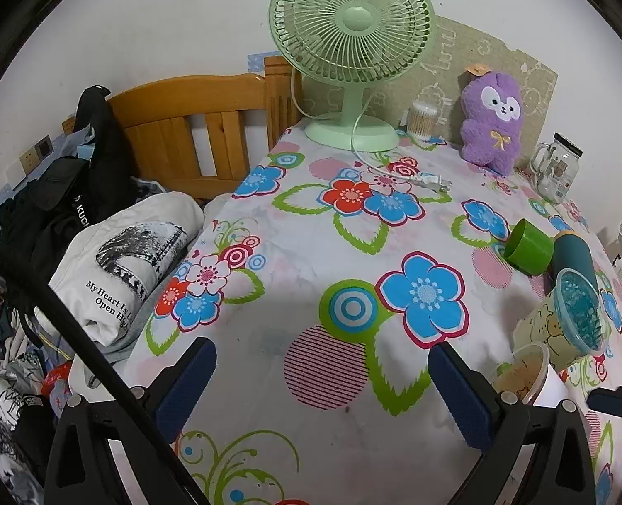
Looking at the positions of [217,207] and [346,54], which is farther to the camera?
[217,207]

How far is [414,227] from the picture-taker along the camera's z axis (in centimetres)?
25.8

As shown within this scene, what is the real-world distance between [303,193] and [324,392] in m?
0.22

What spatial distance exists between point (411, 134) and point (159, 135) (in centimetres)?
64.8

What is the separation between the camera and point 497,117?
1.069ft

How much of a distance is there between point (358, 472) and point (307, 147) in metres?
0.41

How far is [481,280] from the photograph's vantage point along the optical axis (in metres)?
0.21

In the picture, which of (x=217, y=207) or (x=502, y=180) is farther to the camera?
(x=217, y=207)

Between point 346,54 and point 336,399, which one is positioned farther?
point 346,54

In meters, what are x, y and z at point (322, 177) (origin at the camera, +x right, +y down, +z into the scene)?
(0.014, -0.096, 0.320)

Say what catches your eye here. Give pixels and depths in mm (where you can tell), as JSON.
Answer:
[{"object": "green fan", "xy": [351, 52], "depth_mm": 246}, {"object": "glass jar", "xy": [556, 172]}, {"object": "folded white shirt", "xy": [123, 264], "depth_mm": 308}, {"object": "cotton-swab jar", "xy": [421, 119], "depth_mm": 422}, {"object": "purple plush toy", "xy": [492, 121], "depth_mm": 335}, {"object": "green cup", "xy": [529, 247], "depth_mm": 192}]

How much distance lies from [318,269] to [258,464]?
0.16m

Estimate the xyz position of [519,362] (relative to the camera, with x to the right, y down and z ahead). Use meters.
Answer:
(0.178, 0.092, 0.148)

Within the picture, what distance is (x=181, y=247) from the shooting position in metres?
0.43

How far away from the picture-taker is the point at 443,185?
303 millimetres

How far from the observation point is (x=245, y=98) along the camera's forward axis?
47.3 centimetres

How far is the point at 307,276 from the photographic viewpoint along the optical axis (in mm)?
212

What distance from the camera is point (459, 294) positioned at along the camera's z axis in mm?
199
